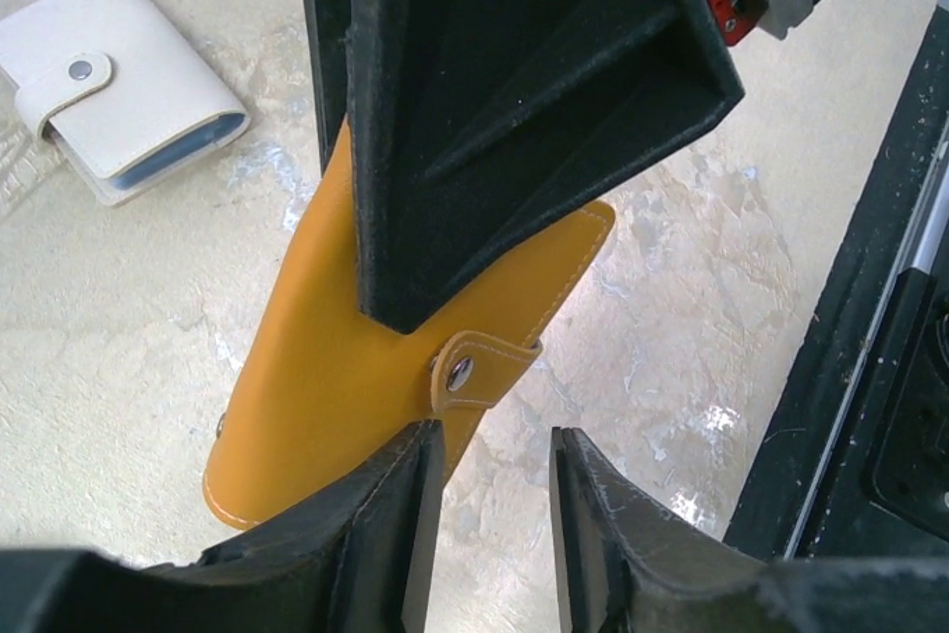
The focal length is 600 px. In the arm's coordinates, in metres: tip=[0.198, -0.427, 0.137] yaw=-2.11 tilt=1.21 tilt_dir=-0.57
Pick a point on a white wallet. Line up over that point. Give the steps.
White wallet: pixel (121, 96)
Spot straight below the gripper: (481, 493)
Offset right in the image ≈ -0.172 m
Offset up in the image ≈ 0.169 m
Image right, in the arm's axes = (cos(yaw), sin(yaw)) = (cos(-2.11), sin(-2.11)) = (-0.513, -0.858)
Image up, in the arm's axes = (-sin(yaw), cos(yaw)) = (0.858, -0.513)
Move = offset right * image right + offset up * image up = -0.172 * (-0.513, -0.858) + 0.169 * (0.858, -0.513) = (0.233, 0.061) m
Target = tip + move = (0.198, -0.427) + (0.233, 0.061) = (0.431, -0.366) m
Length of the move = sqrt(0.233^2 + 0.061^2) = 0.241 m
Lined up already (within 0.02 m)? 0.241 >= 0.02, so no
